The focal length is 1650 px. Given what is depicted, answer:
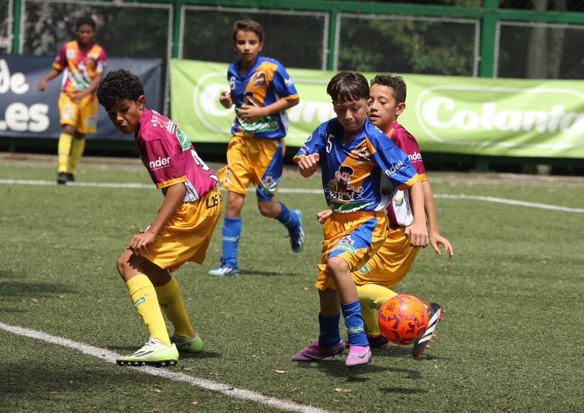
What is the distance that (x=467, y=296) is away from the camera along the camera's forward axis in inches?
505

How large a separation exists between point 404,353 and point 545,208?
1373cm

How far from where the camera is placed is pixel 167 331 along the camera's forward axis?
9.23 m

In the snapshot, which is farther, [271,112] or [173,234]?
[271,112]

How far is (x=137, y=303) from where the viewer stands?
8.69 meters

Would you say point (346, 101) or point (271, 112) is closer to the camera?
point (346, 101)

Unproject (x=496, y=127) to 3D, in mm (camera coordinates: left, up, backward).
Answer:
(-3693, 1419, -29745)

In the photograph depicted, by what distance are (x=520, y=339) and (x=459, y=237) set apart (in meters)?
7.96

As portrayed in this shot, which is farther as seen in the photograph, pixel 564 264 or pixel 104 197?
pixel 104 197

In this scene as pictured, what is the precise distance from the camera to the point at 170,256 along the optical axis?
347 inches

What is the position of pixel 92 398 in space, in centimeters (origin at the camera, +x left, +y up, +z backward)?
(91, -88, -754)

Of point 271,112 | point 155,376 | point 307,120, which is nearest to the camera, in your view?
point 155,376

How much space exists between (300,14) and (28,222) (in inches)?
555

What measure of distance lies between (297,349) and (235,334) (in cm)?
70

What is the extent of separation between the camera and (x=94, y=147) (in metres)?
30.3

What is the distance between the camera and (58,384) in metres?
7.90

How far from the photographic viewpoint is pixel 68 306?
11.1 m

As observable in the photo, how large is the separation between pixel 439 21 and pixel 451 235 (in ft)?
43.3

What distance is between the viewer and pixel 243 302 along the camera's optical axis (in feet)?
39.3

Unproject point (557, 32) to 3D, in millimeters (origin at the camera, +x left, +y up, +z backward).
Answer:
(-5050, 3315, -31321)

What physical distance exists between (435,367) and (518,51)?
22.9 meters

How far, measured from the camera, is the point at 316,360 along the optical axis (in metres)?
9.23

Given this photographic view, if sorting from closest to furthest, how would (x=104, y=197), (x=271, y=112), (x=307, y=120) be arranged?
1. (x=271, y=112)
2. (x=104, y=197)
3. (x=307, y=120)
